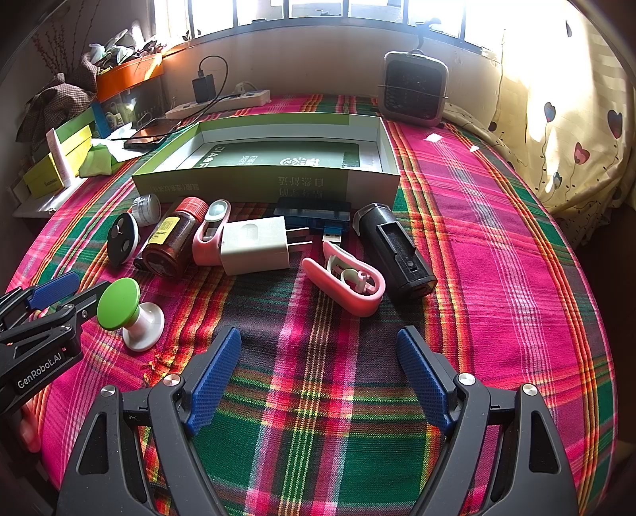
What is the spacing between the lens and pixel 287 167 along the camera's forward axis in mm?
164

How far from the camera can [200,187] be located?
0.603ft

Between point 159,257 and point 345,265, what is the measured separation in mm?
111

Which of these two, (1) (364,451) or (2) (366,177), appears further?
(2) (366,177)

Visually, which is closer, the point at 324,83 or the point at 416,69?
the point at 416,69

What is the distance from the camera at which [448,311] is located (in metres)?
0.129

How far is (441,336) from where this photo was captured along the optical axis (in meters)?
0.119

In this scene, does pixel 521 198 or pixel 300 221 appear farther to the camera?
pixel 521 198

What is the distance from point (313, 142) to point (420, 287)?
227 millimetres

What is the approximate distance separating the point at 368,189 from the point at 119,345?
0.204m

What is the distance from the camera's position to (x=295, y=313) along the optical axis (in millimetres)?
131

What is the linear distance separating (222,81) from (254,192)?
22.41 inches

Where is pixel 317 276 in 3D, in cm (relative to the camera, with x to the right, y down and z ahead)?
(0.0, 0.6, 13.2)

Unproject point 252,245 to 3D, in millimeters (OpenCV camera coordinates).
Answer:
(-37, -12, 137)

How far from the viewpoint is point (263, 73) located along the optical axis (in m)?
0.467

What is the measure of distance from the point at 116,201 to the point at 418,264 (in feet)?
1.066

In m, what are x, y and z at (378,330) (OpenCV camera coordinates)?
(0.033, 0.034, 0.123)

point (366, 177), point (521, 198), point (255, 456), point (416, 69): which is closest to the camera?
point (255, 456)

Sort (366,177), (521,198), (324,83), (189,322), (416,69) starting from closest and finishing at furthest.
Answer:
1. (189,322)
2. (366,177)
3. (521,198)
4. (416,69)
5. (324,83)

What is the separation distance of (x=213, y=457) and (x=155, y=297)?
0.105 meters

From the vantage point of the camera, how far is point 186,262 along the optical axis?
13.9 centimetres

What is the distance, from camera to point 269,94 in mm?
454

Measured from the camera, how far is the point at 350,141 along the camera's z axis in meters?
0.272
